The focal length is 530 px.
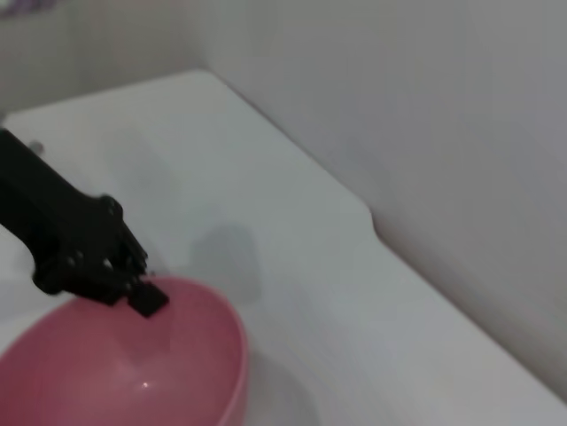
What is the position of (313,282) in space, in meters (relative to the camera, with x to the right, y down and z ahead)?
(0.021, 0.060, 0.469)

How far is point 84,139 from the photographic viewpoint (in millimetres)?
652

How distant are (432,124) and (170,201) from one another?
28.0cm

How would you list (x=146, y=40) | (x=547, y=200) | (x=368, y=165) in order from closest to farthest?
(x=547, y=200)
(x=368, y=165)
(x=146, y=40)

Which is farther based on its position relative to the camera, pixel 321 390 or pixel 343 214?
pixel 343 214

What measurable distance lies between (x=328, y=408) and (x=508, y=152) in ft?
0.704

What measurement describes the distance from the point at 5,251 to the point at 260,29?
34.8 cm

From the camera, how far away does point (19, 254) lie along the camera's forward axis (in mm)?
494

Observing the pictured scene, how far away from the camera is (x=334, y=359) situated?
0.407 meters

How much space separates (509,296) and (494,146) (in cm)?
12.1

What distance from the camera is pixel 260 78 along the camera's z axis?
2.115ft

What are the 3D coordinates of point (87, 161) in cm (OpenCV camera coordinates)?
(-22.9, -5.9, 61.2)

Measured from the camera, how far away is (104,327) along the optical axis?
0.377 m

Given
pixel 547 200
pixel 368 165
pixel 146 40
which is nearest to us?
pixel 547 200

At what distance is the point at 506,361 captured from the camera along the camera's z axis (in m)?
0.407

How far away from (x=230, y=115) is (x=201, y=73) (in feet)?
0.415

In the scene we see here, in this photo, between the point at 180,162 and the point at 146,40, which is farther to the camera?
the point at 146,40

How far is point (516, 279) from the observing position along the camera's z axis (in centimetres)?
40.2

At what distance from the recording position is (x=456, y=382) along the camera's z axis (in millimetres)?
393

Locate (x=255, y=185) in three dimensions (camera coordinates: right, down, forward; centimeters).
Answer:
(-3.7, -3.1, 58.1)

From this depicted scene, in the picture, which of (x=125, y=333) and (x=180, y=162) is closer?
(x=125, y=333)

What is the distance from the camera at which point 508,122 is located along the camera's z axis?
13.97 inches

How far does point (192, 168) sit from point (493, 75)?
35.4 cm
